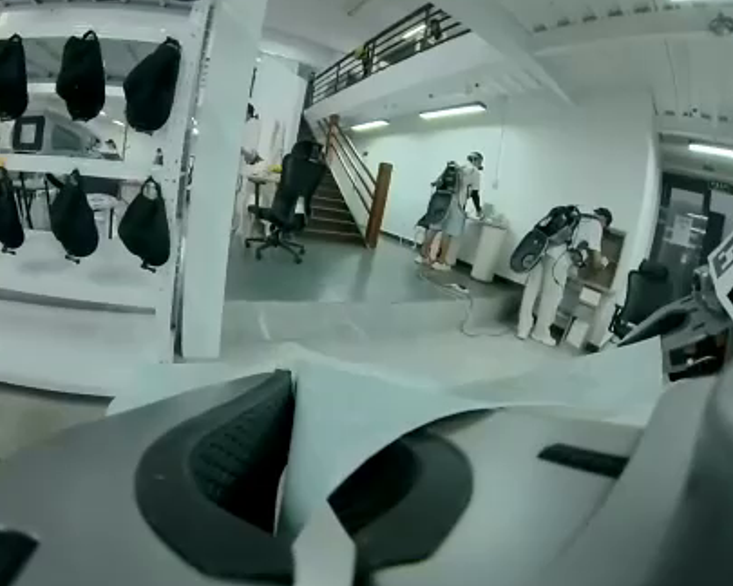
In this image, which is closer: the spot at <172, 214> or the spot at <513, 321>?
spot at <172, 214>

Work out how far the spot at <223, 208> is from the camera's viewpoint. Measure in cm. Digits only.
114

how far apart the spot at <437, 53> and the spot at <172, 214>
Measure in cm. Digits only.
368

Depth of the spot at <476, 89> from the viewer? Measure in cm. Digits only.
323

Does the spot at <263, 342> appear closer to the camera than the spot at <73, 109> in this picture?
No

